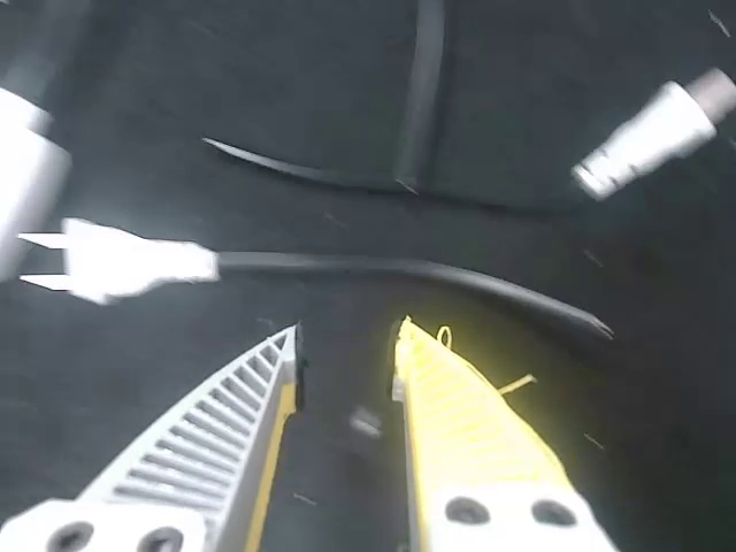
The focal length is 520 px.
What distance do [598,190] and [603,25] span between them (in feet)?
0.202

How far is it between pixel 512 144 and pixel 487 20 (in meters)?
0.047

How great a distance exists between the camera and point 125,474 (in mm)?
81

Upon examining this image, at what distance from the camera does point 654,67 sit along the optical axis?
192 millimetres

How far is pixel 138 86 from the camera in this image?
0.602 ft

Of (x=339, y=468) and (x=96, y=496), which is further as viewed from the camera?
(x=339, y=468)

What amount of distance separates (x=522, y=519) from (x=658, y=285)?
143 mm

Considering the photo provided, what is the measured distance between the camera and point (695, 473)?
0.585ft

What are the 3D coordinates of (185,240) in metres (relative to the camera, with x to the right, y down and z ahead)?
(-0.058, -0.009, 0.179)

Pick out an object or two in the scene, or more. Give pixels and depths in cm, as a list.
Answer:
- white two-prong plug [121, 261]: 17.8 cm
- white socket block [21, 155]: 17.7 cm
- cream plug [662, 125]: 18.0 cm

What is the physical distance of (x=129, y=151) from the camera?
182 mm

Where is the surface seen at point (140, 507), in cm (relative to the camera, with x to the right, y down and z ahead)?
(-2.9, 3.3, 7.2)

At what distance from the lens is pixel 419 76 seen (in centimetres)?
18.7

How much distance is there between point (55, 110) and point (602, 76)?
0.194 meters

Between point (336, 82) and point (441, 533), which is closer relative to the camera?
point (441, 533)

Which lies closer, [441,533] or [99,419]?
[441,533]

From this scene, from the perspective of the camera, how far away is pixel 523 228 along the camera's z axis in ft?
0.605

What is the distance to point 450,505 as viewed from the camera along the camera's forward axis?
76 millimetres
